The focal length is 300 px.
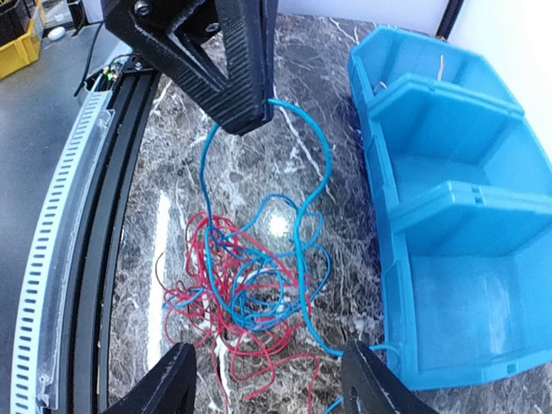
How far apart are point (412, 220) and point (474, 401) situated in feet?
0.723

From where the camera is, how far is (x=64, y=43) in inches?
20.84

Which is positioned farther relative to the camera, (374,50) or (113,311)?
(374,50)

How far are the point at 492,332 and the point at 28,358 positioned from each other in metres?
0.513

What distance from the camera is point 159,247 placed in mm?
294

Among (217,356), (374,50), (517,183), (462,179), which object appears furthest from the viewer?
(374,50)

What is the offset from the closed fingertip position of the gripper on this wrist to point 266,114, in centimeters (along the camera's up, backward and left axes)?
(8.3, -0.2, 0.1)

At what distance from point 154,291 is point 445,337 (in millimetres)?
304

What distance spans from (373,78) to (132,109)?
38.7 centimetres

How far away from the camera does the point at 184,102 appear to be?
411mm

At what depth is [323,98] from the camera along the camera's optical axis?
1.413ft

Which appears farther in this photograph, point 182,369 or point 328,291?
point 328,291

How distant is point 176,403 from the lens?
0.061 metres

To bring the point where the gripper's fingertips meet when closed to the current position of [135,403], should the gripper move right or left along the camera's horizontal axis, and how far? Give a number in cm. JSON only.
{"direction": "left", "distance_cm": 3.3}

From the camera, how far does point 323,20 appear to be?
0.599 m

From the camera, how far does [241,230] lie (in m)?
0.309

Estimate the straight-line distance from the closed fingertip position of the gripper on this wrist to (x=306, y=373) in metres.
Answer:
0.179

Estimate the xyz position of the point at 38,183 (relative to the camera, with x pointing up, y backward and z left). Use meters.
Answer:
(0.034, -0.322, 0.316)

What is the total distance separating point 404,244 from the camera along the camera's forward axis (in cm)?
24.8

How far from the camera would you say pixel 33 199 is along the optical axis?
30.9 cm

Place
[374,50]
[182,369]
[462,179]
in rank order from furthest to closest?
[374,50] → [462,179] → [182,369]

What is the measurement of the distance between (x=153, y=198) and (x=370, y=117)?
27.4cm

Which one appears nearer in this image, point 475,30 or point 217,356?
point 217,356

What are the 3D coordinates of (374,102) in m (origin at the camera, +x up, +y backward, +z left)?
(0.128, -0.329, -0.130)

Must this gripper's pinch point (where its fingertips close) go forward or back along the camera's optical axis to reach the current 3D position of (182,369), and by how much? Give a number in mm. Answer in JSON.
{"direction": "back", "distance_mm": 19}

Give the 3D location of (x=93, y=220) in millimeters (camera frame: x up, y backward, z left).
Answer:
(-15, -311, 207)

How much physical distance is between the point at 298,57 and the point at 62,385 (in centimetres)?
59.5
